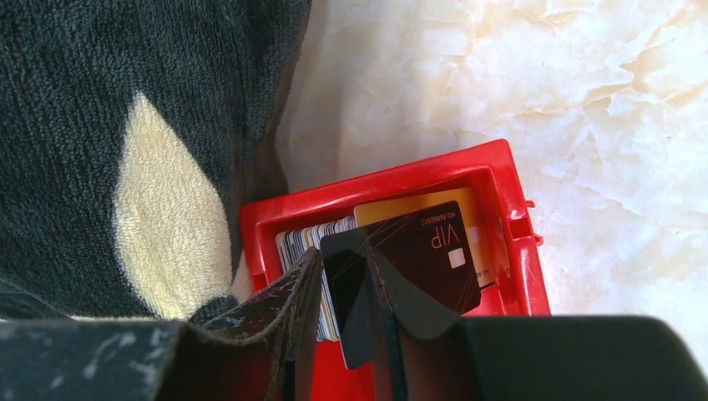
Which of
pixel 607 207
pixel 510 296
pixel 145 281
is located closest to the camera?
pixel 145 281

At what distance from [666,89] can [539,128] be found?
6.5 centimetres

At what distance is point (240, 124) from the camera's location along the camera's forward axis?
14.6 centimetres

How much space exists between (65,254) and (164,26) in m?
0.081

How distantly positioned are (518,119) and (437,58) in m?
0.060

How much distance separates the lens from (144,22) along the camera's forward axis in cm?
11.4

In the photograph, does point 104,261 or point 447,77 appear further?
point 447,77

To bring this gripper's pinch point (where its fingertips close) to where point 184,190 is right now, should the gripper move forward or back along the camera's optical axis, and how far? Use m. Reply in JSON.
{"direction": "back", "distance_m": 0.019}

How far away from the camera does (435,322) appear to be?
0.074m

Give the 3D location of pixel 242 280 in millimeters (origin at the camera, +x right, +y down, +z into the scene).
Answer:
(-49, 34, 159)

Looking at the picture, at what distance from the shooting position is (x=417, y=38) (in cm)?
22.0

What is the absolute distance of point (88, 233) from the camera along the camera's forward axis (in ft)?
0.377

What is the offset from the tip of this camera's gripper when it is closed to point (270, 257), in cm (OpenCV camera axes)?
(-3.4, 0.4, 1.5)

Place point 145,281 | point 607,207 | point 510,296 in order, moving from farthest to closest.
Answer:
point 607,207, point 510,296, point 145,281

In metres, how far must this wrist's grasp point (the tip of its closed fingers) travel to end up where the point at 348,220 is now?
0.017

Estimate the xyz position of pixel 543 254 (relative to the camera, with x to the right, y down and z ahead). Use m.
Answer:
(0.109, 0.030, 0.207)

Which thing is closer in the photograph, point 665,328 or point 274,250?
point 665,328

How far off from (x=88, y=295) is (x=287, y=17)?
125 millimetres

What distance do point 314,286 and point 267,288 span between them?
0.026 metres

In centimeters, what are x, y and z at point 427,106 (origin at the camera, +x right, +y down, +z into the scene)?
(4.4, -5.9, 22.0)

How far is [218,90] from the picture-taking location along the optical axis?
0.427ft

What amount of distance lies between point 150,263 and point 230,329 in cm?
7.5

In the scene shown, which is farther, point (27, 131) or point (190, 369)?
point (27, 131)

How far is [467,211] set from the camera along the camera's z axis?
164mm

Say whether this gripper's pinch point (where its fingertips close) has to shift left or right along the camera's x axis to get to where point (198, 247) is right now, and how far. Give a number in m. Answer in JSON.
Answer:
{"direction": "left", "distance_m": 0.055}

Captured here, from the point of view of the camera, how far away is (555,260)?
20.5 centimetres

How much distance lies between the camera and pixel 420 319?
7.5 cm
